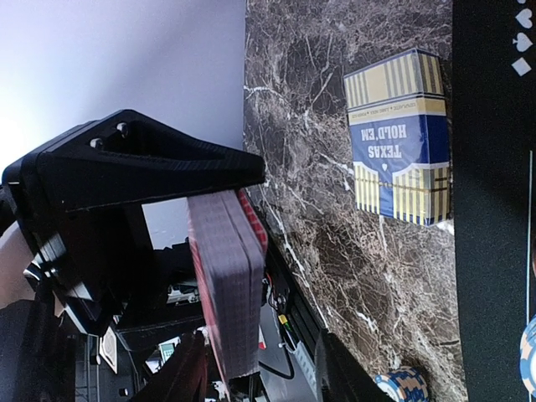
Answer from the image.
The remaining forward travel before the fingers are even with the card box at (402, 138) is 75 millimetres.
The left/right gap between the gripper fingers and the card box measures 74 millimetres right.
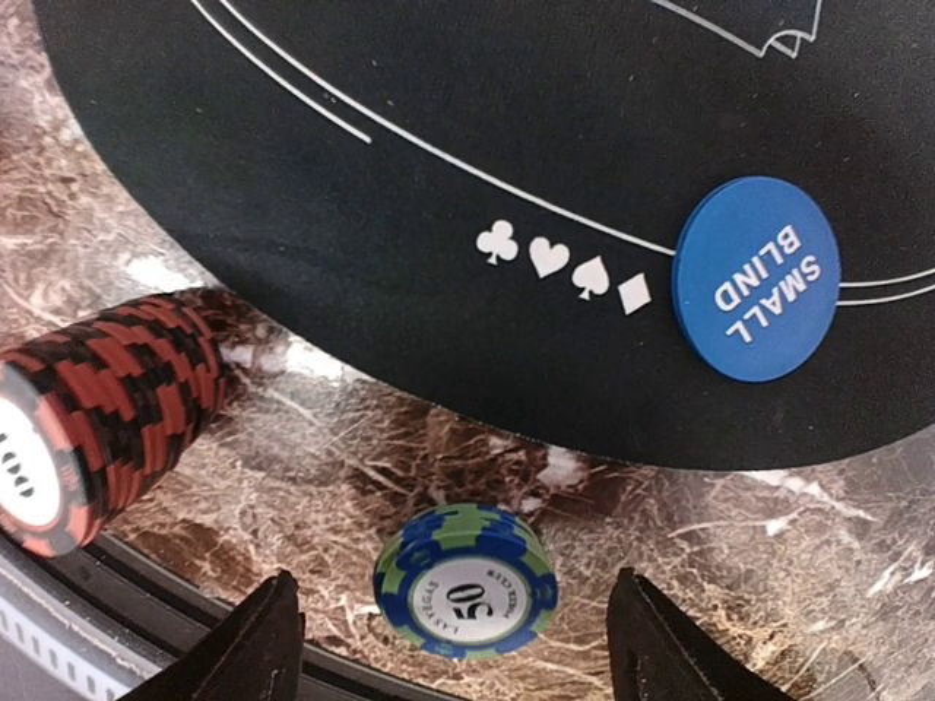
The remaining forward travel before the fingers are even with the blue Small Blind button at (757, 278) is 35 millimetres.
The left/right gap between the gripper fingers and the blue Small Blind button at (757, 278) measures 69 millimetres right.
